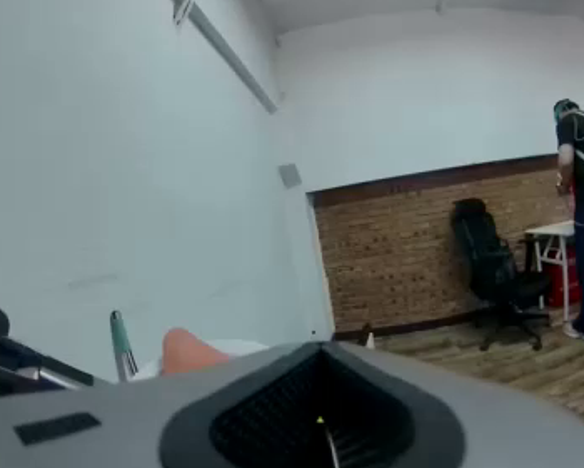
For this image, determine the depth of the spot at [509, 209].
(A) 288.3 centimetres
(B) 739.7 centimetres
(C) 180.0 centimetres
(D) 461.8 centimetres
C
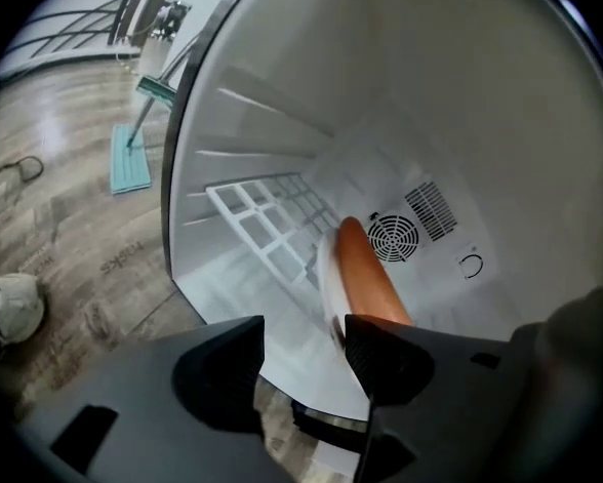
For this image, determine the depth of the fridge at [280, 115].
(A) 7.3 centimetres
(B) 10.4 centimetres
B
